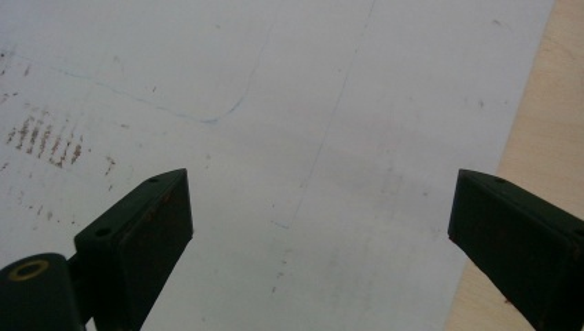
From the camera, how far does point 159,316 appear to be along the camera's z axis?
0.223 m

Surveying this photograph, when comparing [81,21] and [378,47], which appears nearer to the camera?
[378,47]

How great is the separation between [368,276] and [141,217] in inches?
7.12

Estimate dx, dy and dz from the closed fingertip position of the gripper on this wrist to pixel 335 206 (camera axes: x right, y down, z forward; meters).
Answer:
(0.023, 0.024, 0.108)

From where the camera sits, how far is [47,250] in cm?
24.1

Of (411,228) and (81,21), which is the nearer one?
(411,228)

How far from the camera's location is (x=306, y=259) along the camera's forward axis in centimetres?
21.7

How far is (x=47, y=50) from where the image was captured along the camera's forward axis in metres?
0.268

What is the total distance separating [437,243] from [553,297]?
155 mm

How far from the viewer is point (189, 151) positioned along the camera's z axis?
239 mm

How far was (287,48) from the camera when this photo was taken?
9.55 inches

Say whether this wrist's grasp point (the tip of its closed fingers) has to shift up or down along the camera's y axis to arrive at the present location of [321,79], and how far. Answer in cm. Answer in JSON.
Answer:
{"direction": "up", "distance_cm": 7.4}

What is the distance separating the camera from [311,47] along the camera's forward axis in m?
0.241

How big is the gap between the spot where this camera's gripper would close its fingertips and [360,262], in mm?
125

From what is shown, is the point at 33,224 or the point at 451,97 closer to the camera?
the point at 451,97

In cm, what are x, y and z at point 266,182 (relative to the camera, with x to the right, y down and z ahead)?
(-1.9, 1.3, 22.9)

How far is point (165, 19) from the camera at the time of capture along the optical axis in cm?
25.9

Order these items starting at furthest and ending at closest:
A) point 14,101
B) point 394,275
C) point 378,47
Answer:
point 14,101 > point 378,47 > point 394,275

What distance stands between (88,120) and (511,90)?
1.106ft

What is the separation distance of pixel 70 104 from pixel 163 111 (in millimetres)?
86

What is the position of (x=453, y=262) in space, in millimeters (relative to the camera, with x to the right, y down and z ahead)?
(113, 68, 207)

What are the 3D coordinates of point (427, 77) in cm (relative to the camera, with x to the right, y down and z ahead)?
(10.4, -6.6, 22.7)

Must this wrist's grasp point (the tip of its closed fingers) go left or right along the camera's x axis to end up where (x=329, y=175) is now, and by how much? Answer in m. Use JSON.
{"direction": "right", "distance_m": 0.020}

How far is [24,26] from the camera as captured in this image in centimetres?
27.5

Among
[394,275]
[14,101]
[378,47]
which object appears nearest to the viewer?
[394,275]

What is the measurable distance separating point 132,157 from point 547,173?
31.7cm

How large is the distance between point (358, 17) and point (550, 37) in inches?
5.71
